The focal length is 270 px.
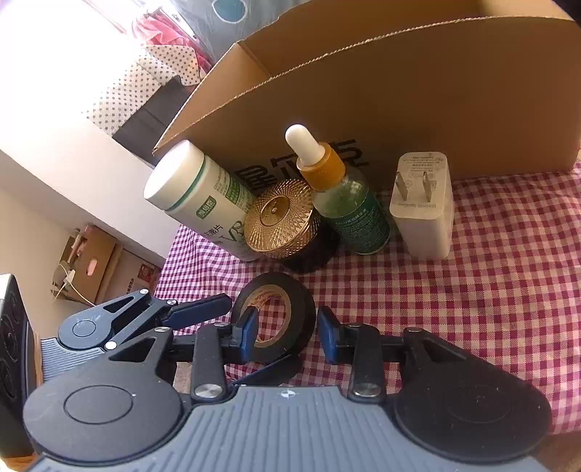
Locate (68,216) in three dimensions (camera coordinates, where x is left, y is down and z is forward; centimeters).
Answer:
(84.4, -12.2, 78.1)

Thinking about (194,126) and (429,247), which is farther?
(194,126)

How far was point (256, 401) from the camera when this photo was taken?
54 millimetres

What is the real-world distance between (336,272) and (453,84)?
137mm

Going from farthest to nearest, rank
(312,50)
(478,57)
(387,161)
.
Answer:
(312,50)
(387,161)
(478,57)

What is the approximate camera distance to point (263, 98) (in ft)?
0.443

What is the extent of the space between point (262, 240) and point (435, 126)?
0.408ft

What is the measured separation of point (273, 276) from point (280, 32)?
0.288 metres

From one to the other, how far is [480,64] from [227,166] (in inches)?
7.11

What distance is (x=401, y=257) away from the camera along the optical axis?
0.521 feet

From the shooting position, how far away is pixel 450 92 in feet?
0.330

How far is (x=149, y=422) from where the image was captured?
0.043 metres

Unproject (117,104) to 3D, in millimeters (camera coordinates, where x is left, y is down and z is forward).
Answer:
(661, -557, 790)

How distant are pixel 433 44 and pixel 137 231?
0.966 meters

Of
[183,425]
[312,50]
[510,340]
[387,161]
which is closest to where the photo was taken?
[183,425]

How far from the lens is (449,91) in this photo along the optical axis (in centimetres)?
10.1

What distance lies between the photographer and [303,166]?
0.120 meters

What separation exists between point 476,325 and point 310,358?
0.325 ft

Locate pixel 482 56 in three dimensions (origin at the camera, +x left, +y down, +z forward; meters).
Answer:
(-0.087, -0.086, 0.075)

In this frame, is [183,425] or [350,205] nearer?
[183,425]

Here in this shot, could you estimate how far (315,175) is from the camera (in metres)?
0.120

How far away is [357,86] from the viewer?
116mm

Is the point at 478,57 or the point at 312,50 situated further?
the point at 312,50
